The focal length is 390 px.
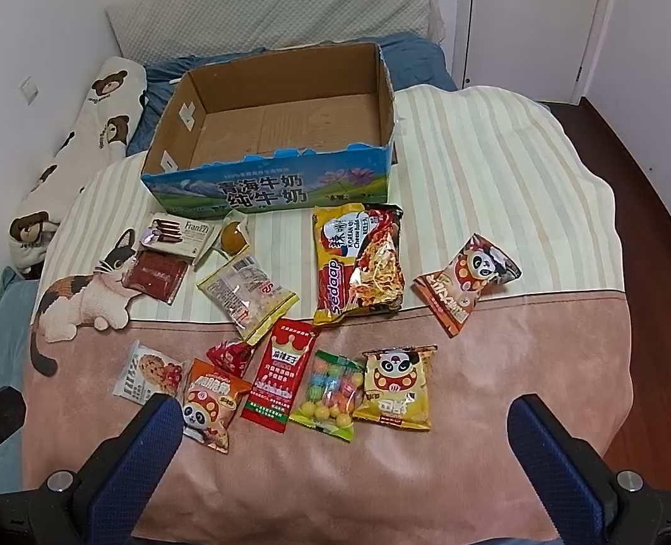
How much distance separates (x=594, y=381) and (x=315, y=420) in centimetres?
37.2

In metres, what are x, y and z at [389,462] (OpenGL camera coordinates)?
(0.062, -0.222, -0.419)

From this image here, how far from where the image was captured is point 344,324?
50.9 cm

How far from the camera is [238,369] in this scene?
18.89 inches

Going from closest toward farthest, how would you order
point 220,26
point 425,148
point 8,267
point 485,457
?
point 485,457
point 425,148
point 8,267
point 220,26

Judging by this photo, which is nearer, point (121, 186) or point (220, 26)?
point (121, 186)

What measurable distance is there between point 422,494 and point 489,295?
272 mm

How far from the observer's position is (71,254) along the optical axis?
0.67 meters

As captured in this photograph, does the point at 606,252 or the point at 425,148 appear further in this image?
the point at 425,148

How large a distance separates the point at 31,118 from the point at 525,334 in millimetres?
1652

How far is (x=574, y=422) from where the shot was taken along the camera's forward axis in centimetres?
40.8

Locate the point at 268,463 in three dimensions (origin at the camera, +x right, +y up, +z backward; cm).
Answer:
(-8.2, -23.1, -43.3)

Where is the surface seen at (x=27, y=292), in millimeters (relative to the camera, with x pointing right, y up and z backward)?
(-954, -57, -937)

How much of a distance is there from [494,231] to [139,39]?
6.427 feet

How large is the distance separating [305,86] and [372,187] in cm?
32.4

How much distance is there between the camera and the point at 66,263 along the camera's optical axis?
2.160 feet

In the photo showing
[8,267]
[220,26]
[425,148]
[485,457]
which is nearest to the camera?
[485,457]

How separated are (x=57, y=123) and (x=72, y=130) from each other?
102 millimetres

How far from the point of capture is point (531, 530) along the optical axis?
15.18 inches

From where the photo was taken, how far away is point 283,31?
163.6 cm

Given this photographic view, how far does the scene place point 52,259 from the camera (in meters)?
0.68

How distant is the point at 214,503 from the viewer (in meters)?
0.42
